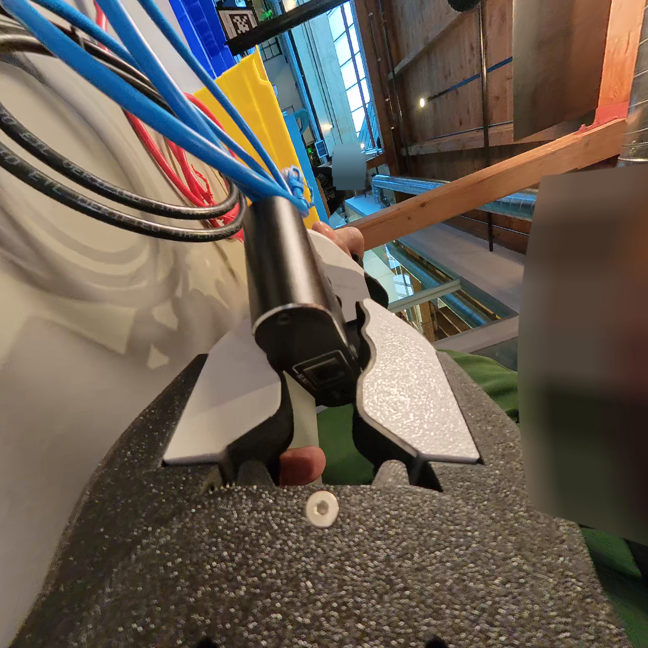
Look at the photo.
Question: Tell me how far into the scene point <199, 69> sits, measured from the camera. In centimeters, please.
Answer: 12.8 cm

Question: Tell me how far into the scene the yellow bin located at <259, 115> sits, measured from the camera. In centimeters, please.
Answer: 34.1 cm

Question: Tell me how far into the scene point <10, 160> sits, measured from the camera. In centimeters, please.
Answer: 7.8 cm

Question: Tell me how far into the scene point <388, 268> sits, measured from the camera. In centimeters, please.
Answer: 497.3 cm

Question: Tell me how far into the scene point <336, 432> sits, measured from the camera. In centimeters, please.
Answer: 36.6 cm

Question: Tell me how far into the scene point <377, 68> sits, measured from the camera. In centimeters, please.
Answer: 499.6 cm

